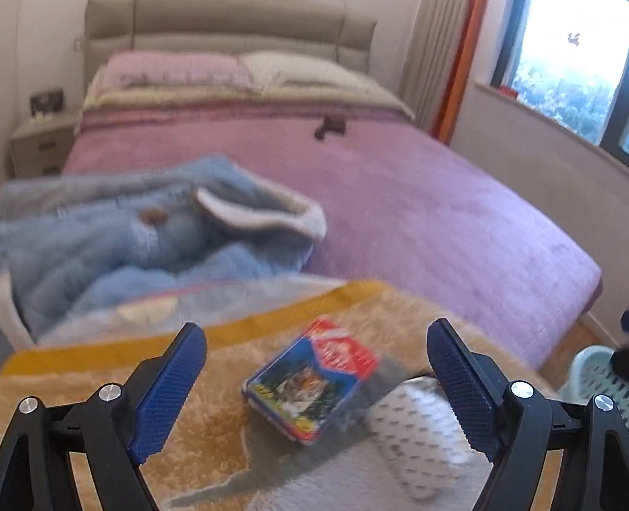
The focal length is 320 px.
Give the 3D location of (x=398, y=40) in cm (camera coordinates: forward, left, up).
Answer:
(210.2, -67.7, 172.6)

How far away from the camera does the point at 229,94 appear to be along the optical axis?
120.0cm

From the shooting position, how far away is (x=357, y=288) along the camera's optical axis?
31.1 centimetres

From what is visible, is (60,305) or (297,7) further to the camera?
(297,7)

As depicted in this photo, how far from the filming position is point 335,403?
199 mm

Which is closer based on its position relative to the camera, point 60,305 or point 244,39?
point 60,305

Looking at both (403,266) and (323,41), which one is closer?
(403,266)

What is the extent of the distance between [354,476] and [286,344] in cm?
11.8

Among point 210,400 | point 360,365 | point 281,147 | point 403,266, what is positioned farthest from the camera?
point 281,147

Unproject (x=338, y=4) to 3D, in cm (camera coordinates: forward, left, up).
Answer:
(175.2, -16.5, 175.8)

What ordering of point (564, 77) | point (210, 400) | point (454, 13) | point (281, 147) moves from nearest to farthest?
point (210, 400), point (281, 147), point (564, 77), point (454, 13)

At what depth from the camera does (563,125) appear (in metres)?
1.369

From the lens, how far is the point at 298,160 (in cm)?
100.0

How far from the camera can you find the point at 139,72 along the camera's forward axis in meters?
1.042

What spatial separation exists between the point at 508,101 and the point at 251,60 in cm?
162.0

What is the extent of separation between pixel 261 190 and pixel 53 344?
1.541 feet

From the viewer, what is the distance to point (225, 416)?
0.194 meters

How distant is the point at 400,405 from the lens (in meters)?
0.208

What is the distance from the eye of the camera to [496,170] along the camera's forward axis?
73.33 inches

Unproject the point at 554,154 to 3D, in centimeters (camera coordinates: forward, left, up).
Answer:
(146.3, -144.7, 59.3)

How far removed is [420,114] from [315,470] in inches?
98.65

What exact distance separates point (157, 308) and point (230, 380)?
0.095 meters

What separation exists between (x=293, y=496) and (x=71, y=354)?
0.198m
